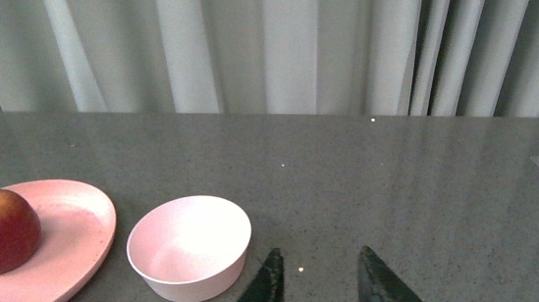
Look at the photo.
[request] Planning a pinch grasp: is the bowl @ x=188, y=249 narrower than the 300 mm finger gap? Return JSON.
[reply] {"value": true}
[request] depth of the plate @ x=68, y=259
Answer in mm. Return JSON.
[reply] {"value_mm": 414}
